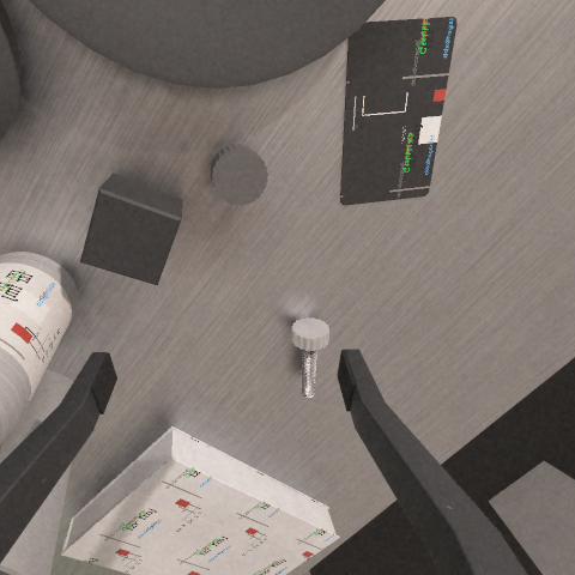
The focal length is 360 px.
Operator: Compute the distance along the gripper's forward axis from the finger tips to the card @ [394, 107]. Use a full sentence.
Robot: Looking down the gripper's axis, the fingertips are behind the card @ [394, 107] by 0.112 meters.
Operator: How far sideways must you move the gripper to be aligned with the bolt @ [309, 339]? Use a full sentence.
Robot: I need to move sideways to line up with the bolt @ [309, 339], and the move is 0.046 meters right.
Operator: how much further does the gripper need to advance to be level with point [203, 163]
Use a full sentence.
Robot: The approach-axis offset between the TCP and point [203, 163] is 0.096 meters.
